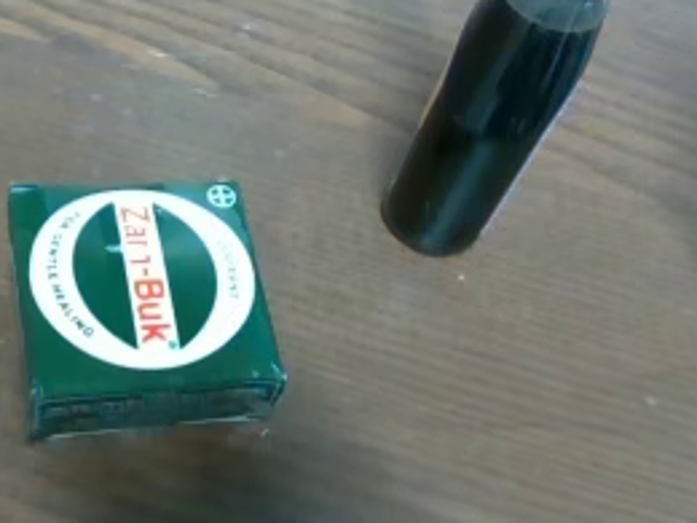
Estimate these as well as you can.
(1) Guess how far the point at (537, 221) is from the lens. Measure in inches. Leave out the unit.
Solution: 12.0
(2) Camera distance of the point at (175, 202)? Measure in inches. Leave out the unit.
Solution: 9.0
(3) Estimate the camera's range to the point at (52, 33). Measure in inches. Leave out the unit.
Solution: 11.6
